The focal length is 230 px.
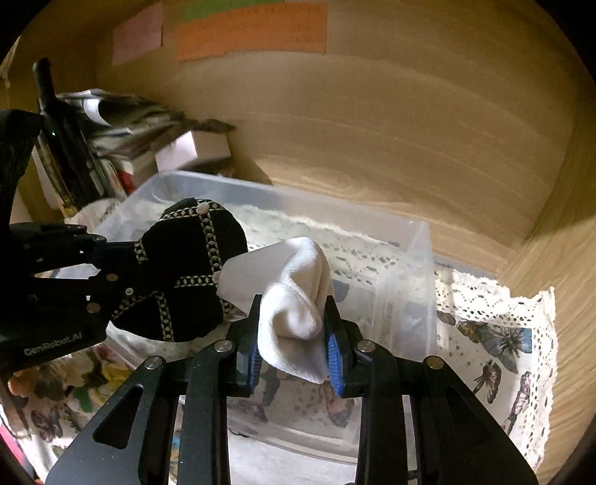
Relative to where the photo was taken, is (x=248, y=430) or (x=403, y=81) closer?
(x=248, y=430)

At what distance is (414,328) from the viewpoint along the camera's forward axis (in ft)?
0.383

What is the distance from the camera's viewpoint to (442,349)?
14.9 centimetres

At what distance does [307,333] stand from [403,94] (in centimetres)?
22.9

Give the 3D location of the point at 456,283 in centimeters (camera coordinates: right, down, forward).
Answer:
(17.9, 3.9, 20.2)

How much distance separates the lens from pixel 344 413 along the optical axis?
13.0 cm

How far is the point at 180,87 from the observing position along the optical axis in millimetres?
238

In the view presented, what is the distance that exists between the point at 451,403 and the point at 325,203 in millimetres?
152

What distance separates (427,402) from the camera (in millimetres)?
51

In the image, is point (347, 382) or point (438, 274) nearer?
point (347, 382)

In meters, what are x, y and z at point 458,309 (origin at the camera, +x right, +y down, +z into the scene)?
(0.165, 0.061, 0.179)

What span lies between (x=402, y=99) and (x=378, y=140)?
5.5 cm

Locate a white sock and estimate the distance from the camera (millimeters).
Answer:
[298, 295], 99 millimeters

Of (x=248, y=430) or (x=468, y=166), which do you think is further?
(x=468, y=166)

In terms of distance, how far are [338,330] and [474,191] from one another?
0.804 ft

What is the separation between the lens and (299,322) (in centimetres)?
9.4

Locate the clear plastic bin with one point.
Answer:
(402, 261)

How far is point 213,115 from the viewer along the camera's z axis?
10.21 inches

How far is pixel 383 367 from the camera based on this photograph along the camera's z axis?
0.065 metres
